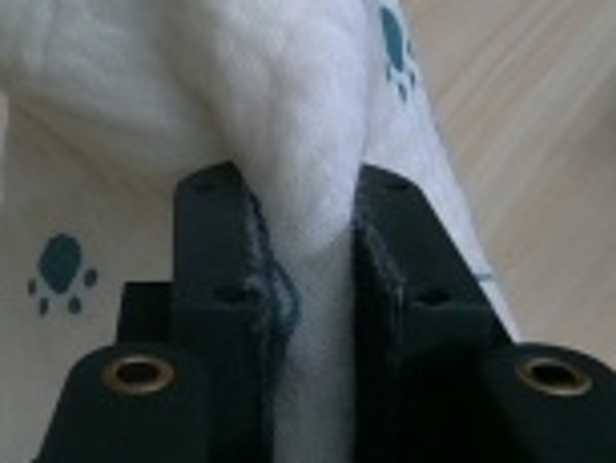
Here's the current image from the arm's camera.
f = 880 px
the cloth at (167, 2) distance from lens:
4 in
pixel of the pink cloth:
not in the image
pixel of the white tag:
no white tag in this image
